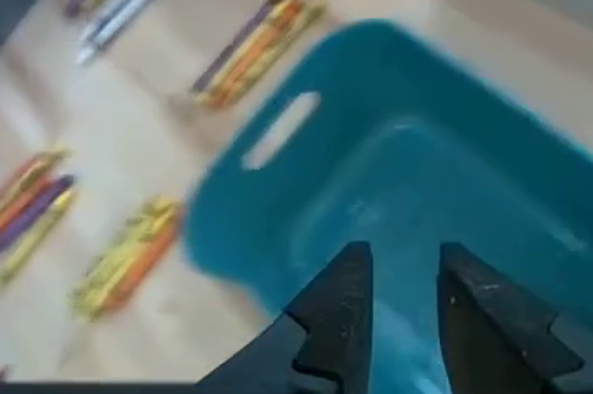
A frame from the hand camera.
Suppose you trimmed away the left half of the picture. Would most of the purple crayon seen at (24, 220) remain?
No
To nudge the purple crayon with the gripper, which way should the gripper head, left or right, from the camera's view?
Left
